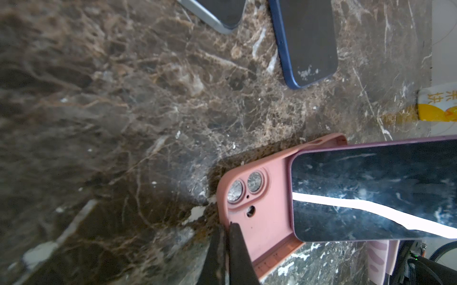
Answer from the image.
For someone behind the camera facing the same way, is the blue-edged phone located at (303, 27) on their right-hand side?
yes
Suppose a grasp at the current spot misses the blue-edged phone located at (303, 27). Seen from the camera, which side of the blue-edged phone located at (303, 27) did the empty grasp land on, right or left?
left
